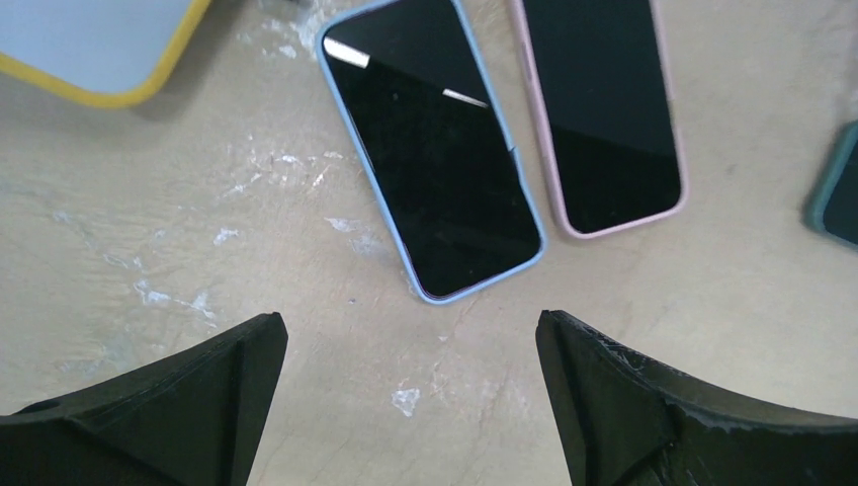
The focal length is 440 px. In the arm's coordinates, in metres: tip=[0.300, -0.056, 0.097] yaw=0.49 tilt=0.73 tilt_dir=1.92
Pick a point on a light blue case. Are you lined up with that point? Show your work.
Light blue case: at (462, 294)
Where the gripper would land, going straight down: (400, 274)
Gap right in the image ≈ 0.033 m
Gap up in the image ≈ -0.008 m
Image right, in the arm's axes = (cos(yaw), sin(yaw)) = (cos(0.49), sin(0.49)) = (0.882, 0.471)
Image up, in the arm's axes = (-sin(yaw), cos(yaw)) = (-0.471, 0.882)
Move = gap right × image right + gap up × image up = 0.033 × (0.882, 0.471) + (-0.008) × (-0.471, 0.882) = (0.033, 0.008) m
Target = tip + move = (0.300, -0.056) + (0.033, 0.008) = (0.333, -0.048) m
Length of the move = √(0.033² + 0.008²) = 0.034 m
Lined up (within 0.02 m)? 0.034 ≥ 0.02, so no
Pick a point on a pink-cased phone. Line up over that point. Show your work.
Pink-cased phone: at (641, 222)
Where the gripper would land, going straight down: (400, 274)
Gap right in the image ≈ 0.131 m
Gap up in the image ≈ 0.030 m
Image right, in the arm's axes = (cos(yaw), sin(yaw)) = (cos(0.49), sin(0.49)) = (0.882, 0.471)
Image up, in the arm's axes = (-sin(yaw), cos(yaw)) = (-0.471, 0.882)
Move = gap right × image right + gap up × image up = 0.131 × (0.882, 0.471) + 0.030 × (-0.471, 0.882) = (0.101, 0.088) m
Target = tip + move = (0.300, -0.056) + (0.101, 0.088) = (0.401, 0.032) m
Length of the move = √(0.101² + 0.088²) = 0.134 m
Already lined up (within 0.02 m)? 0.134 ≥ 0.02, so no
